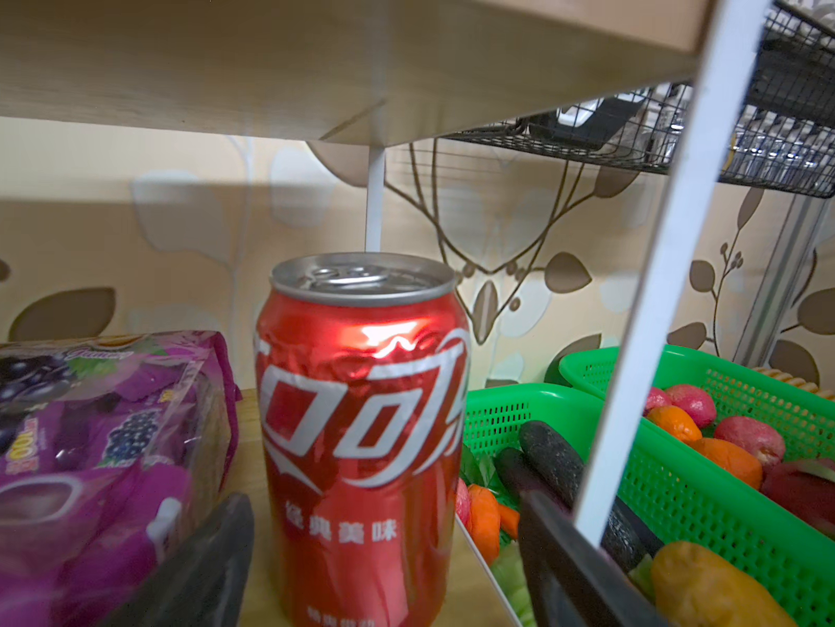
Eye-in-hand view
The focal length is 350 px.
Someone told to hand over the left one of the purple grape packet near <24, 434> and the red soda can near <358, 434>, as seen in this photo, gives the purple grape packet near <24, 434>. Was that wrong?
no

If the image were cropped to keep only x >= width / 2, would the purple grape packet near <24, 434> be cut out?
yes

